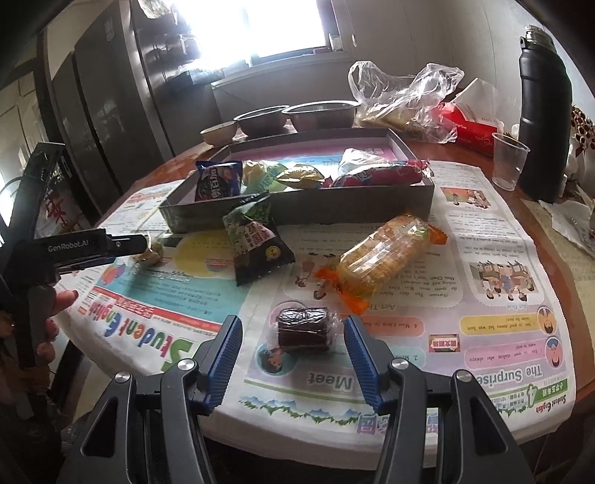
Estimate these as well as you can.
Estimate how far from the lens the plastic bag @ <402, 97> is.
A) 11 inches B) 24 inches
A
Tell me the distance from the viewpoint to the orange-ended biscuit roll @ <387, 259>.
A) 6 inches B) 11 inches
A
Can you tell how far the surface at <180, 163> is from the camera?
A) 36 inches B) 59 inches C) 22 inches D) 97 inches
C
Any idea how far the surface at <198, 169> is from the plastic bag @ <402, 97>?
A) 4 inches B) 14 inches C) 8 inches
B
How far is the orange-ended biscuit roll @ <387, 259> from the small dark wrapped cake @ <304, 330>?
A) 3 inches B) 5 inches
A
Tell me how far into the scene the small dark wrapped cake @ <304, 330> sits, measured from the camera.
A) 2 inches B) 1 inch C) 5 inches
C
